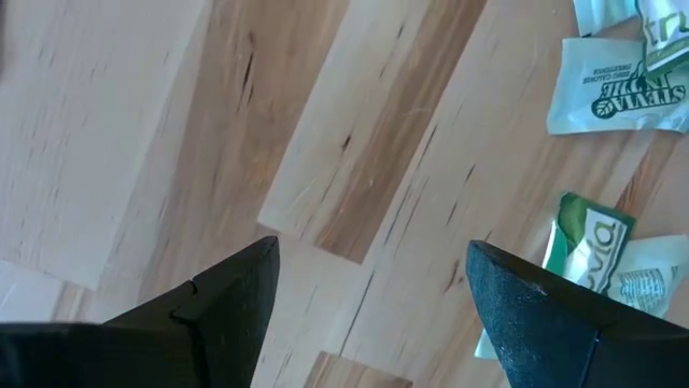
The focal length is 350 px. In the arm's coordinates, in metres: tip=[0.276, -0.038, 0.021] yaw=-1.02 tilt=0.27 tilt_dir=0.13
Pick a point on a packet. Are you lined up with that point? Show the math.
Packet: pixel (606, 98)
Going straight down, the gripper lands at: (365, 239)
Offset right in the picture ~ 0.093 m
Offset up in the picture ~ 0.054 m
Picture right, in the arm's axes = (cos(yaw), sin(yaw)) = (cos(-1.02), sin(-1.02)) = (0.523, -0.852)
Picture up, in the arm's axes = (-sin(yaw), cos(yaw)) = (0.852, 0.523)
Move = offset right * picture right + offset up * picture up = 0.093 * (0.523, -0.852) + 0.054 * (0.852, 0.523) = (0.095, -0.051) m
Target = tip + move = (0.276, -0.038) + (0.095, -0.051) = (0.371, -0.089) m
Length of the move = sqrt(0.095**2 + (-0.051)**2) = 0.108 m
Lined up (within 0.02 m)? 0.108 >= 0.02, so no
